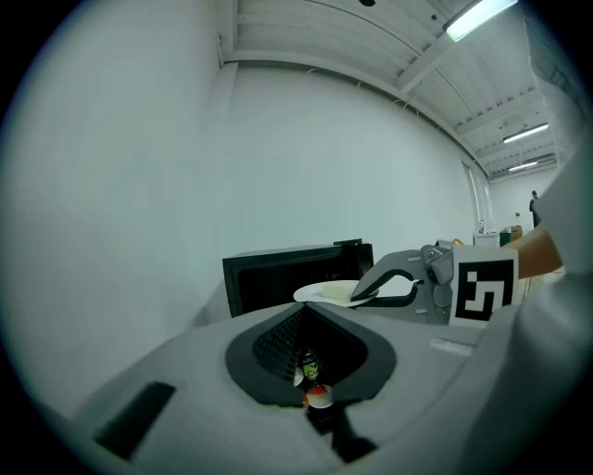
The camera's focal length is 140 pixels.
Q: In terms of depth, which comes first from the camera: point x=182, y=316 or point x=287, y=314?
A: point x=287, y=314
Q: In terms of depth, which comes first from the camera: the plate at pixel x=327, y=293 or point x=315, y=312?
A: point x=315, y=312
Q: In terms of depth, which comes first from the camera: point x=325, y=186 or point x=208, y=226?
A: point x=208, y=226
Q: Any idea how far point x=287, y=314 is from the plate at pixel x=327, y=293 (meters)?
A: 0.166 meters
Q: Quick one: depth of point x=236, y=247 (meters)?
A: 0.723 meters
